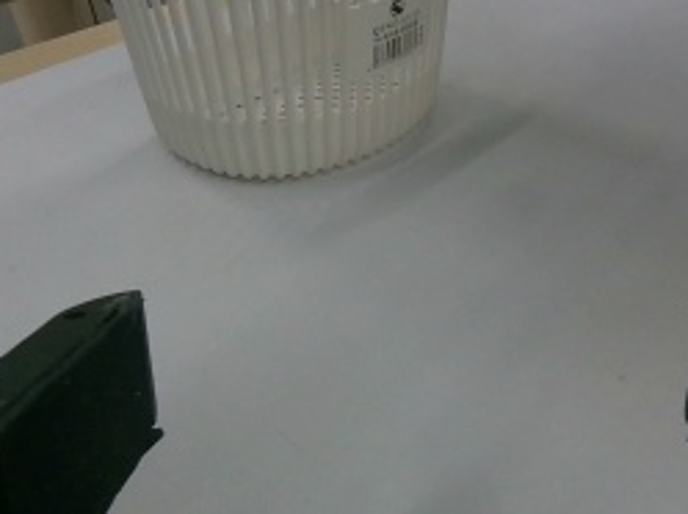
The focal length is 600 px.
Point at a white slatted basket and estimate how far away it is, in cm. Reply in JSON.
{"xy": [285, 31], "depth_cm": 22.0}
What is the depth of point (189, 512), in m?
0.156
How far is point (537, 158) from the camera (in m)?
0.283
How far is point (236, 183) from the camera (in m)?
0.267
